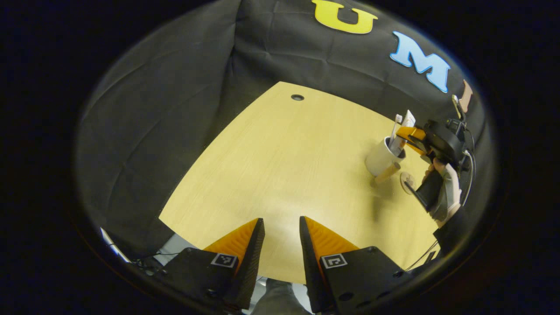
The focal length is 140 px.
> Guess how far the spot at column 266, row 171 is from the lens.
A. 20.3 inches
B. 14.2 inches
B.
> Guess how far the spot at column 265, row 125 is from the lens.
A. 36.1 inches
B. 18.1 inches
B.
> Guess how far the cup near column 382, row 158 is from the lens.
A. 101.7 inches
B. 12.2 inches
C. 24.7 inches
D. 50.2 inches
B.
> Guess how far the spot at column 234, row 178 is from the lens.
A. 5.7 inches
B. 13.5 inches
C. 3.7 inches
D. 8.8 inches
B.
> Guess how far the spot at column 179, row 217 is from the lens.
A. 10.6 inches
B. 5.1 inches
A.
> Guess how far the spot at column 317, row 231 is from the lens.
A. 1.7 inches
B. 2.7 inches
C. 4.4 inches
C.
